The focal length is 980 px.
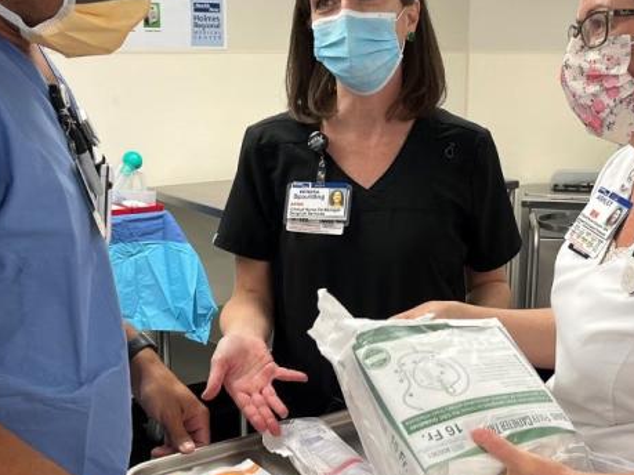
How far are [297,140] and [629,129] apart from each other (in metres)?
0.71

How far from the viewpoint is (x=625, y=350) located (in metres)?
1.12

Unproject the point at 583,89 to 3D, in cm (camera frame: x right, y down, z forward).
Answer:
(33, -19, 121)

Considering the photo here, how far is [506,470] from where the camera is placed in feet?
3.23

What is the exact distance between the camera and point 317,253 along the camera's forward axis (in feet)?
5.56

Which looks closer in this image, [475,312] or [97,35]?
[97,35]

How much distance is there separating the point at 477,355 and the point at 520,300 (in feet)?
10.0

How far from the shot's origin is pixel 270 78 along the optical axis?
413cm

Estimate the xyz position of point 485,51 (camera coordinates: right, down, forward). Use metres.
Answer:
(0.79, -0.87, 4.60)

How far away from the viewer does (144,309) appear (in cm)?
304

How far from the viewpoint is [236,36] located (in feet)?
13.2

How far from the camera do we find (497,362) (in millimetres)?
1070

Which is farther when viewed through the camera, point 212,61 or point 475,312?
point 212,61

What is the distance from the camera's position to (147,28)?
3.79m

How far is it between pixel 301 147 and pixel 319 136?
0.12ft

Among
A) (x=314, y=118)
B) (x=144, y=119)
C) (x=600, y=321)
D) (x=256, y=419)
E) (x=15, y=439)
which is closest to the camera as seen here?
(x=15, y=439)

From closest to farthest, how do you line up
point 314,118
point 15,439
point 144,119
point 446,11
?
point 15,439, point 314,118, point 144,119, point 446,11

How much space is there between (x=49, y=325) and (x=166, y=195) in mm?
2749

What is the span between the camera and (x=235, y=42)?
4.01 meters

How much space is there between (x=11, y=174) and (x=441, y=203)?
0.91m

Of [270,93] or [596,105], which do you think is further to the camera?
[270,93]

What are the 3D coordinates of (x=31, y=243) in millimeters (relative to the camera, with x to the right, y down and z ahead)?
(-268, 6, 958)

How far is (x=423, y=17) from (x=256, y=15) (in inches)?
91.4
